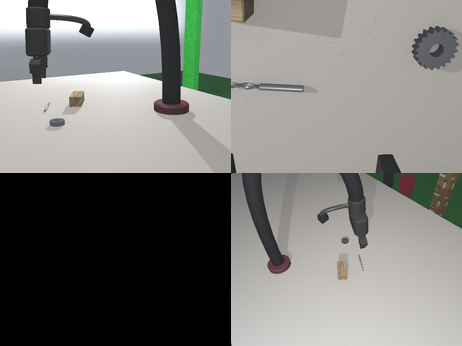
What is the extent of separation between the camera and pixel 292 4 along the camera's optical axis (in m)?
0.184

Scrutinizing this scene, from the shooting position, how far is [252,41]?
194 mm

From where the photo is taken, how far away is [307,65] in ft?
0.681

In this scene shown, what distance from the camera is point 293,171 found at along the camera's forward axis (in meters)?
0.263

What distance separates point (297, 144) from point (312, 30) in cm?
11.5

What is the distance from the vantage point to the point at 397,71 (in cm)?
21.7

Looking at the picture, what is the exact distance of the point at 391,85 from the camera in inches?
8.80

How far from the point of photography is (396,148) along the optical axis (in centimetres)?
25.9

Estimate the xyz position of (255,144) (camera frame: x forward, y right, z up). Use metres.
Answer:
(0.242, -0.088, -0.056)

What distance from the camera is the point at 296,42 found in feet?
0.648

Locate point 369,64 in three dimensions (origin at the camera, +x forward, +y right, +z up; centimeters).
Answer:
(21.2, 1.9, 1.8)

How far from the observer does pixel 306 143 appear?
0.247 meters

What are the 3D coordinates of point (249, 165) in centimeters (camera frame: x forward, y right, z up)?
(25.5, -9.9, -8.1)

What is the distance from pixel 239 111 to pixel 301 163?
83 millimetres
